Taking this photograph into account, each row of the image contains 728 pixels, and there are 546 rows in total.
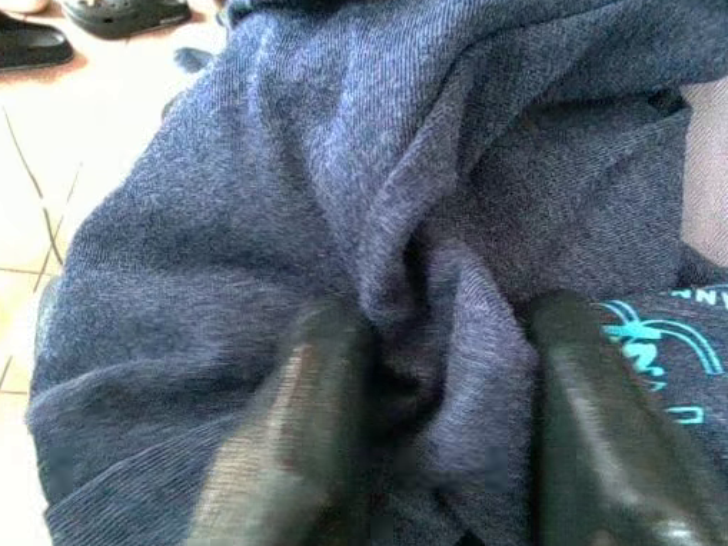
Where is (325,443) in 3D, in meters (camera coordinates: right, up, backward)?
(-0.004, -0.018, -0.061)

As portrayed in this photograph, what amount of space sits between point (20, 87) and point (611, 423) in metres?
1.158

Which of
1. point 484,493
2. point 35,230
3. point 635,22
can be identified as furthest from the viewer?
point 35,230

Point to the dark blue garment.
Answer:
(408, 157)

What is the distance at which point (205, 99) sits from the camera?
116 millimetres

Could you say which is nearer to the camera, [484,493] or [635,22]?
[484,493]

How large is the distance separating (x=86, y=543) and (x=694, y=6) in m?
0.128

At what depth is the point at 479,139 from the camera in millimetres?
93

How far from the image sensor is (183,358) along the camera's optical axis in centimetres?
9.6

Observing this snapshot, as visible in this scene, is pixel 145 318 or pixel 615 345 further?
pixel 145 318

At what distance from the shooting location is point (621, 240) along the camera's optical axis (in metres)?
0.102

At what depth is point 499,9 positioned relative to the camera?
82 mm

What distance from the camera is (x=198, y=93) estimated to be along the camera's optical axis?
0.395 feet

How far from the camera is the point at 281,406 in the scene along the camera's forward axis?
0.066m

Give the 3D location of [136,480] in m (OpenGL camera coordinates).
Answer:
(-0.033, -0.030, -0.086)

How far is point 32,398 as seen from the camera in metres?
0.110

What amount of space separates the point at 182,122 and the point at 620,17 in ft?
0.266

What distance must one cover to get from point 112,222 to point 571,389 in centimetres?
8.6
